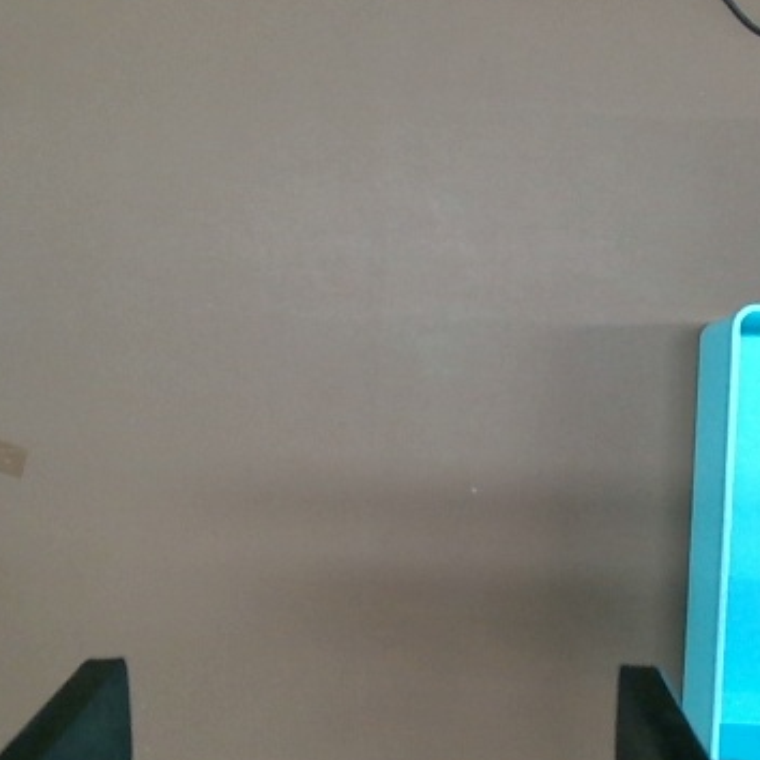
Prompt: State the lateral offset of the bin at (711, 512) with respect to the gripper tips. Use a full sentence.
Response: The lateral move that lines the hand up with the bin at (711, 512) is 19.9 cm right.

Prompt: What is the depth value of the bin at (711, 512)? Use a full sentence.
Response: As far as I can tell, the bin at (711, 512) is 55.8 cm from the camera.

